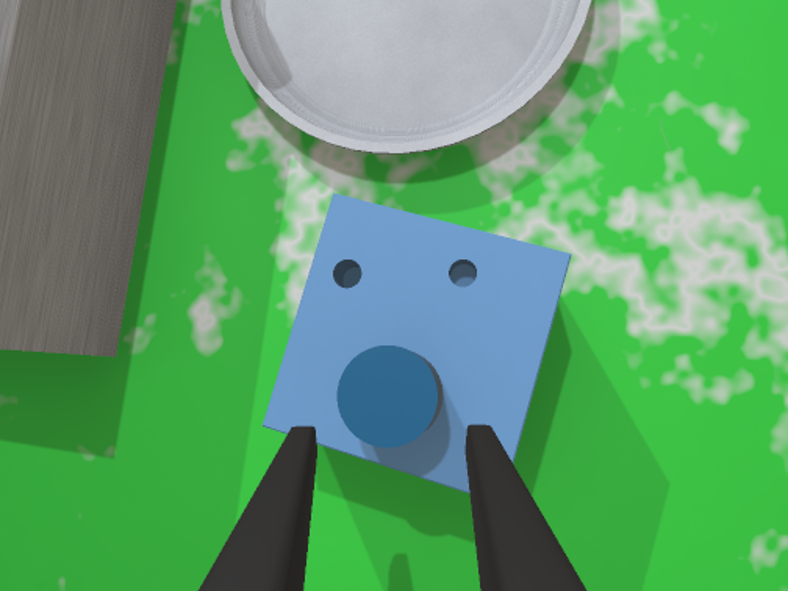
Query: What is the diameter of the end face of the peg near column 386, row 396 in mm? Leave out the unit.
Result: 27
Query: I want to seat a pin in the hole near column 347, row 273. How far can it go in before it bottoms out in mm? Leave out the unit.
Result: 13
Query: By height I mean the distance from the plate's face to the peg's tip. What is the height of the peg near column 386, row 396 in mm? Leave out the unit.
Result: 21
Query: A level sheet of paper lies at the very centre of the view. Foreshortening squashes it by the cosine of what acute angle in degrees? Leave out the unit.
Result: 12
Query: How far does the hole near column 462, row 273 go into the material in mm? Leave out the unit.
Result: 8
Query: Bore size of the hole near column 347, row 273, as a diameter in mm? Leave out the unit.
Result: 9
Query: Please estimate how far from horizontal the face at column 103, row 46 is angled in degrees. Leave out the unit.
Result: 90
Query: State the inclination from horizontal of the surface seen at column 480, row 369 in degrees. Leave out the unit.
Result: 0
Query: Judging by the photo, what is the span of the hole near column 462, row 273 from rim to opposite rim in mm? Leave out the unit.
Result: 8
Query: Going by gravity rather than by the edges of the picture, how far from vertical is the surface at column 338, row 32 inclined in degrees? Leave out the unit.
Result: 90
